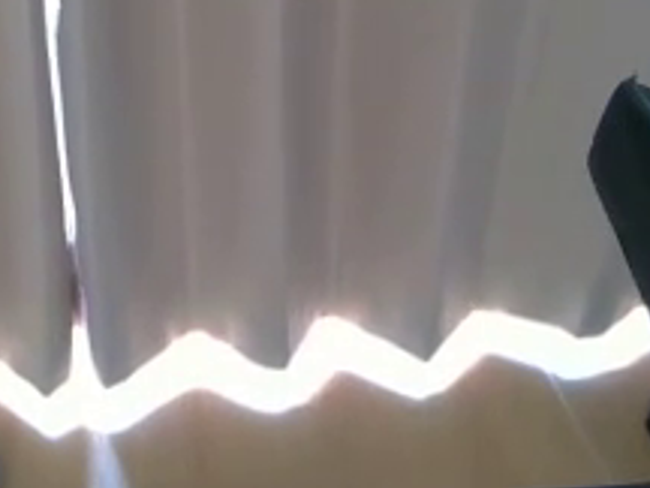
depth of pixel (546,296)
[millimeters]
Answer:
1183
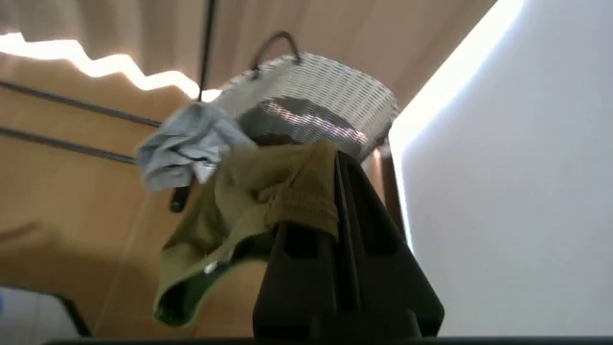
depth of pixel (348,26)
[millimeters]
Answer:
1055
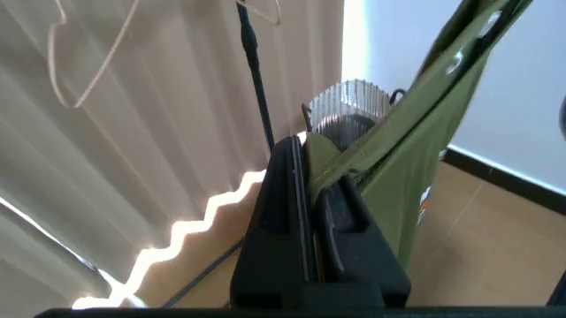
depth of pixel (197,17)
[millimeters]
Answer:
862
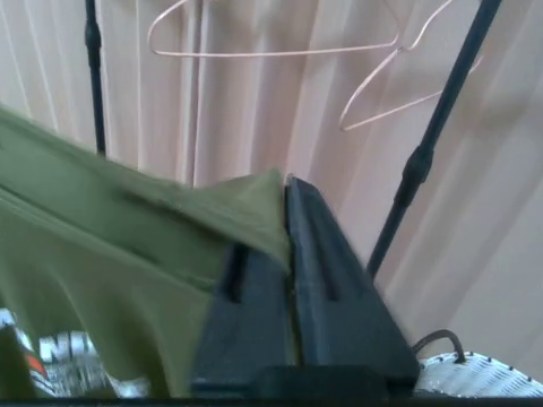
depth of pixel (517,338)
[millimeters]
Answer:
792
